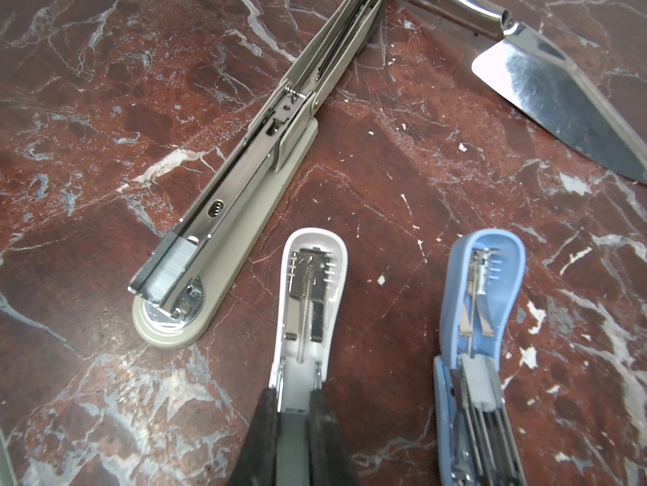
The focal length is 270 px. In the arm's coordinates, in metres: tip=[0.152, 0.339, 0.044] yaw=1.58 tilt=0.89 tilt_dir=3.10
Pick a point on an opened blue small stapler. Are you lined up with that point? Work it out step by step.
Opened blue small stapler: at (477, 302)
Going straight down, the gripper lands at: (283, 398)
Error right in the image: about 0.090 m
Error up in the image: about 0.036 m
Image right, in the arm's axes = (cos(yaw), sin(yaw)) = (cos(1.58), sin(1.58)) = (-0.009, 1.000)
Image up, in the arm's axes = (-sin(yaw), cos(yaw)) = (-1.000, -0.009)
Move = error right * image right + error up * image up = 0.090 * (-0.009, 1.000) + 0.036 * (-1.000, -0.009) = (-0.037, 0.090) m
New position = tip + move = (0.152, 0.339) + (-0.037, 0.090) = (0.115, 0.429) m
Distance to move = sqrt((-0.037)^2 + 0.090^2) = 0.097 m
Lined up (within 0.02 m)? 0.097 >= 0.02, so no
